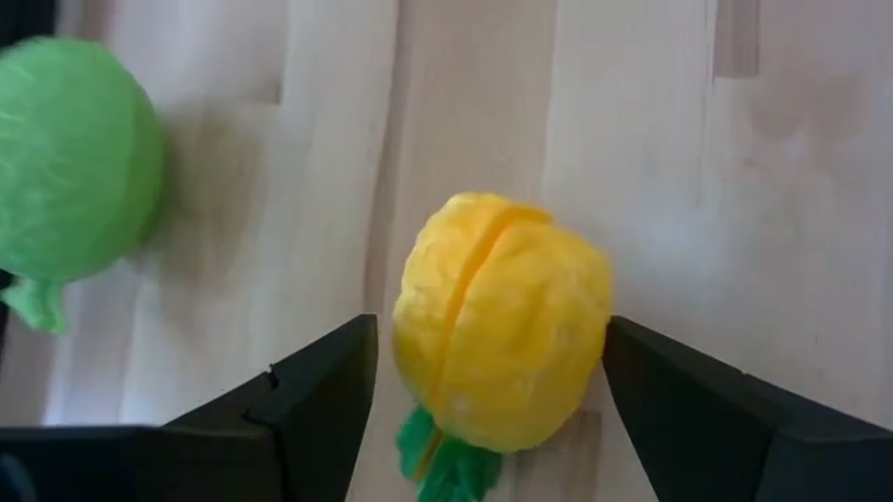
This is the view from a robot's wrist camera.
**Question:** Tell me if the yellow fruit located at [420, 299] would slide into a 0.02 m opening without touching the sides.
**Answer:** No.

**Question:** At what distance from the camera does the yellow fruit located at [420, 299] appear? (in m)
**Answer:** 0.098

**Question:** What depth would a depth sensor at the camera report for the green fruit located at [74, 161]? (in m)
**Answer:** 0.117

